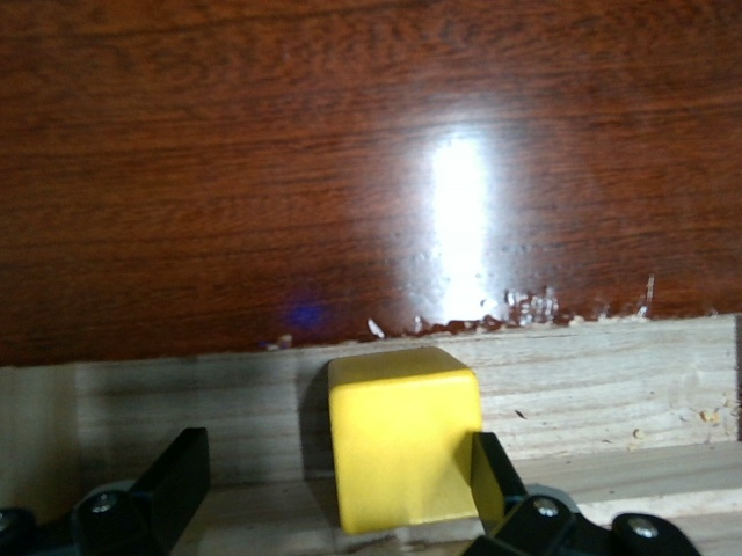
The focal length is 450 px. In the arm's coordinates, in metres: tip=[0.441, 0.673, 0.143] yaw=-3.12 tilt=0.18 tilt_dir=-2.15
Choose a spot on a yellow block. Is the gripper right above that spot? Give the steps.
Yellow block: at (406, 410)
Going straight down, the gripper lands at: (344, 442)
Offset right in the image ≈ 0.019 m
Offset up in the image ≈ 0.017 m
Image right, in the arm's axes = (cos(yaw), sin(yaw)) = (cos(-3.12), sin(-3.12)) = (-1.000, -0.022)
Image up, in the arm's axes = (-sin(yaw), cos(yaw)) = (0.022, -1.000)
Move = offset right × image right + offset up × image up = 0.019 × (-1.000, -0.022) + 0.017 × (0.022, -1.000) = (-0.019, -0.017) m
Goal = tip + move = (0.441, 0.673) + (-0.019, -0.017) = (0.422, 0.656) m
Length of the move = √((-0.019)² + (-0.017)²) = 0.025 m
Lined up (within 0.02 m)? 0.025 ≥ 0.02, so no
